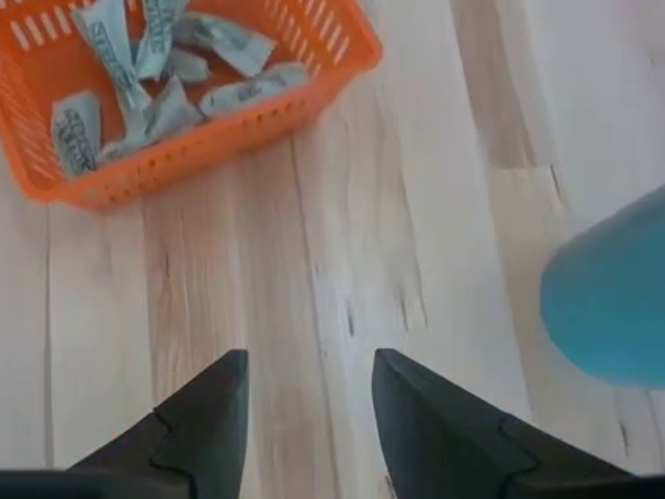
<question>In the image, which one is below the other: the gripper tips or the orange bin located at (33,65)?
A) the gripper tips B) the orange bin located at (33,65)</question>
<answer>A</answer>
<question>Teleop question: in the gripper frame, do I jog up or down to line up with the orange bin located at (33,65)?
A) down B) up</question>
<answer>B</answer>
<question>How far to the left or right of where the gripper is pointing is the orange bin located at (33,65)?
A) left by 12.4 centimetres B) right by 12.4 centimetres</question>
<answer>A</answer>
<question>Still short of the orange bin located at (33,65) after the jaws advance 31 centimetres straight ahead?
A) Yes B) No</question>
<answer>B</answer>
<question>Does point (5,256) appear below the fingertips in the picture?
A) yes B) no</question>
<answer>B</answer>
